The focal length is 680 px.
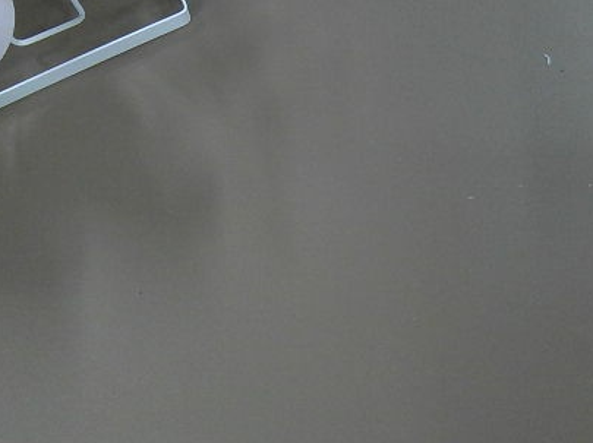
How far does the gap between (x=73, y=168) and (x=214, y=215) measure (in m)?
0.087

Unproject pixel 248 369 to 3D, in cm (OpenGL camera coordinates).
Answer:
(-2.7, -8.3, -38.4)

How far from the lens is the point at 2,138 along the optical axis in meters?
0.412

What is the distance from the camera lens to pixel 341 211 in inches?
15.83

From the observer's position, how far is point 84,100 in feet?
1.368

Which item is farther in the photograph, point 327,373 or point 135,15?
point 135,15

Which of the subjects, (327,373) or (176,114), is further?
(176,114)

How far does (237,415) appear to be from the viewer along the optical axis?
379mm

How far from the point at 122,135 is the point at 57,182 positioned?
0.046 m

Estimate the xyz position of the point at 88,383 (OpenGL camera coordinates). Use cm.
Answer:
(-11.4, -8.9, -38.4)

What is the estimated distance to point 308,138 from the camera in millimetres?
411

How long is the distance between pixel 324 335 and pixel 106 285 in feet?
0.415

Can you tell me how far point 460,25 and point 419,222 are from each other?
0.132m

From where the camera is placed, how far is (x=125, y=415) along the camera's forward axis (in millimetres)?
380

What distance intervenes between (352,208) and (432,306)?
2.92 inches

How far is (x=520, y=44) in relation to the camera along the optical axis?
0.423 m

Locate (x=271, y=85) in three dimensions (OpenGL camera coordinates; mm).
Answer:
(-15, 83, -418)

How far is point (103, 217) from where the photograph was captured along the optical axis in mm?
402

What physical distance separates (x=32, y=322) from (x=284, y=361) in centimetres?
14.2

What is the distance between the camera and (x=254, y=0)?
0.429 meters

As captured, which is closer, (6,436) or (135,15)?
(6,436)
